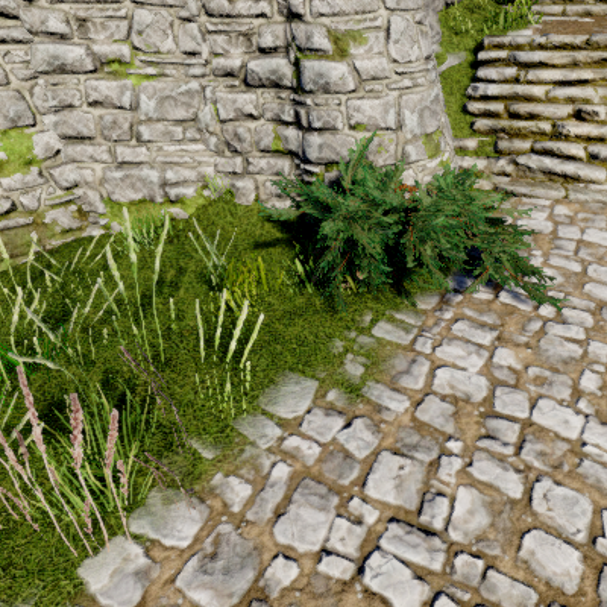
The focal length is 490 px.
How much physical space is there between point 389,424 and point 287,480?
78 centimetres

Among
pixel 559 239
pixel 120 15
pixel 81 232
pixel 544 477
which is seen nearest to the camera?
pixel 544 477

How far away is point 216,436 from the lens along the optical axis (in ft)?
11.8

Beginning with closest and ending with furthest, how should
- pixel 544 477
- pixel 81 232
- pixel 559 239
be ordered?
pixel 544 477 → pixel 559 239 → pixel 81 232

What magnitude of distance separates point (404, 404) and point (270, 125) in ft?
12.2

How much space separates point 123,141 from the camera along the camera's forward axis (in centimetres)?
616

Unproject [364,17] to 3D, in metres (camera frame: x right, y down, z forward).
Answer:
(0.63, -2.95, 4.64)

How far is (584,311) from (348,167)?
261 centimetres

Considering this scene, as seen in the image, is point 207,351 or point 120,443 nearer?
point 120,443

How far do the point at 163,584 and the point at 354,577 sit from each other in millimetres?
998

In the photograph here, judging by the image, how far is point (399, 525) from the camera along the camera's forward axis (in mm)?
2945

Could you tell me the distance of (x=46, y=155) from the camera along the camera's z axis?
6.12m

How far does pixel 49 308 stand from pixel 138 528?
290cm

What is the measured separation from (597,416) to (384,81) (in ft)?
12.2

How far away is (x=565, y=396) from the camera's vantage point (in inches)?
139

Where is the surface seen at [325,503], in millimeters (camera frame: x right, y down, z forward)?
(161, 1178, 3113)

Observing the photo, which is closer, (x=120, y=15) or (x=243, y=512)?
(x=243, y=512)

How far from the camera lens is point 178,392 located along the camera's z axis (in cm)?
397

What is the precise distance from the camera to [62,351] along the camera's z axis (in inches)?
182

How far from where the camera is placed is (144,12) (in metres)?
5.46

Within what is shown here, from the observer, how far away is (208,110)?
5897 millimetres

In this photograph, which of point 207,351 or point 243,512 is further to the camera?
point 207,351

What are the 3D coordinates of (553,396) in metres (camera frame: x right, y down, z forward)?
(1.89, 0.70, 3.54)
